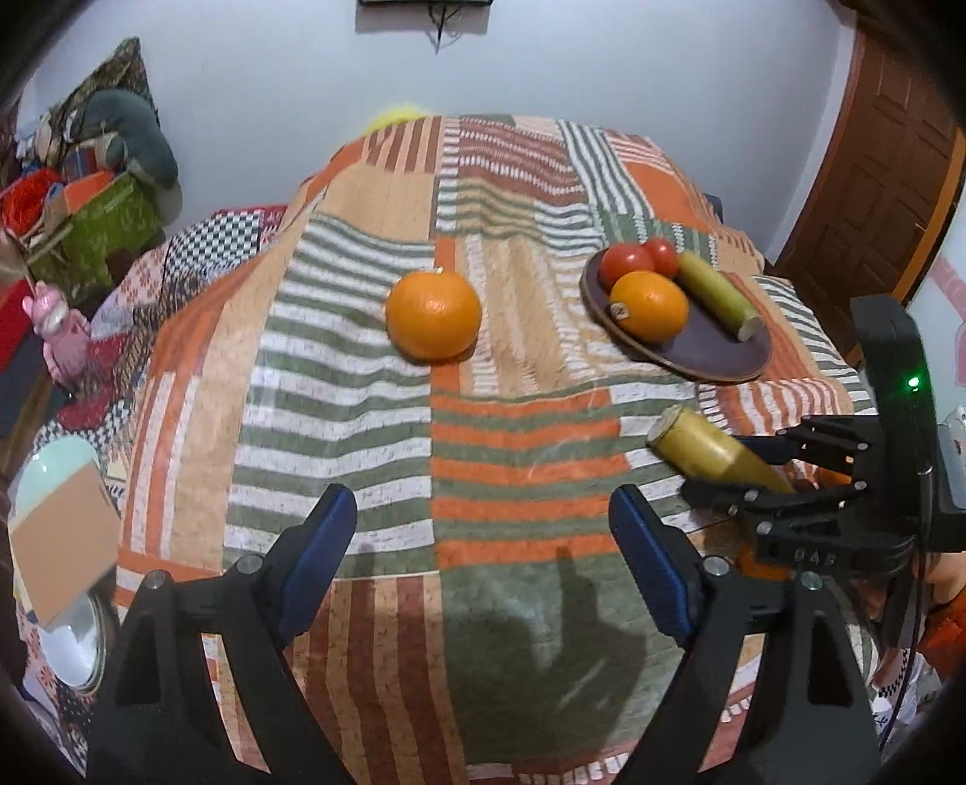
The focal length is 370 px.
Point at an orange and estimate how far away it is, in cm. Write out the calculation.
Position in the image: (434, 314)
Endpoints: (386, 320), (481, 310)
Apparent size = √((481 − 386)² + (320 − 310)²) = 96 px
True size ≈ 6.5 cm
Distance from the camera = focal length × true size ÷ apparent size = 370 × 6.5 ÷ 96 = 25.1 cm
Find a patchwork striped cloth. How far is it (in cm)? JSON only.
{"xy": [484, 639], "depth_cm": 13.0}
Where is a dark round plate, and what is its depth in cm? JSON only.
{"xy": [706, 352], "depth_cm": 27.4}
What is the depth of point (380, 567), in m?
0.155
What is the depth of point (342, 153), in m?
0.451
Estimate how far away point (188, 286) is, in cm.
51.0
